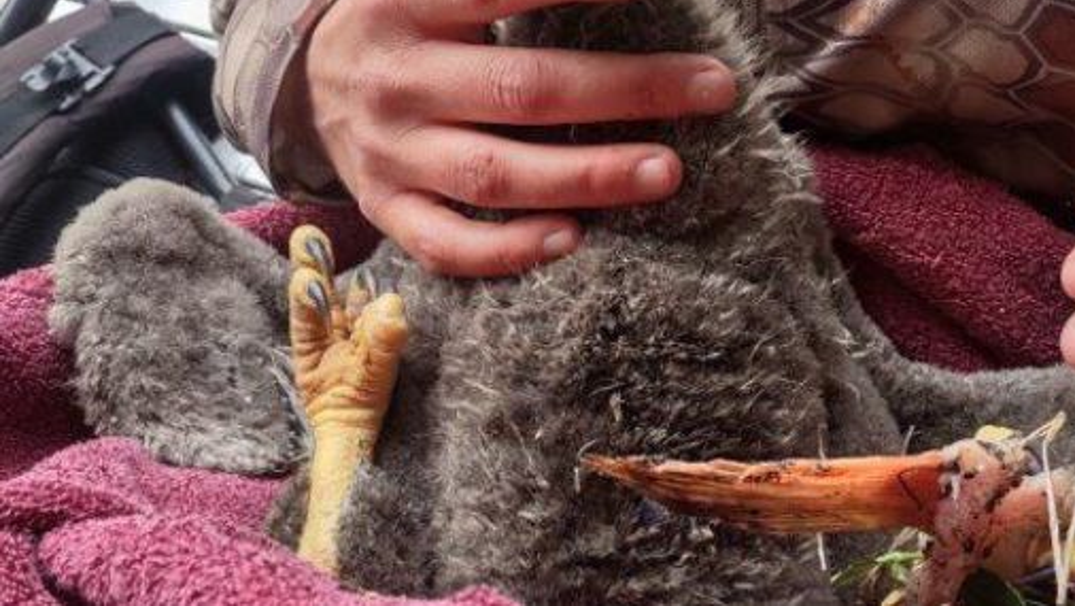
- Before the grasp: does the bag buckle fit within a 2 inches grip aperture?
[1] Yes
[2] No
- [1]
